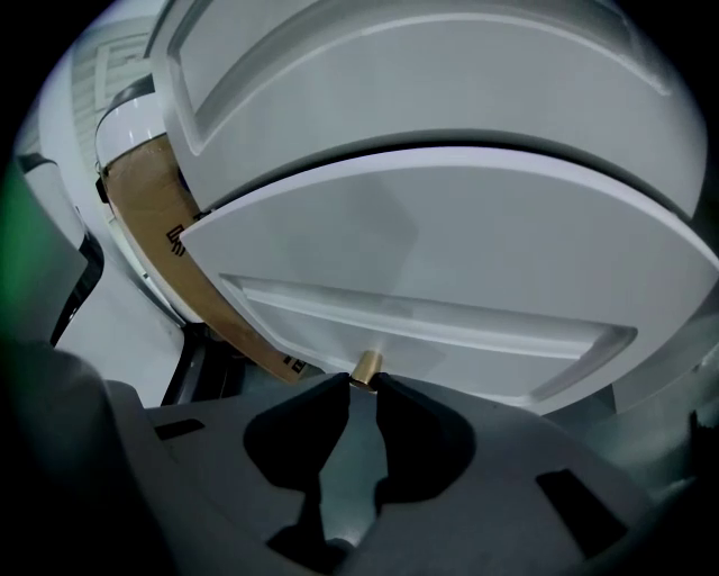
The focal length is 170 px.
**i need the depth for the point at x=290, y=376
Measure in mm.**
493 mm.

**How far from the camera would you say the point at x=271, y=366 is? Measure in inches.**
16.6 in.

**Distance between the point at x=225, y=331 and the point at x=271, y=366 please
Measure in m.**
0.183 m.

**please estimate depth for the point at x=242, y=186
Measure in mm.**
106 mm.

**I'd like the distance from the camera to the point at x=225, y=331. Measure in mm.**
291 mm.

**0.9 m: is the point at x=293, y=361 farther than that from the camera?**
No.

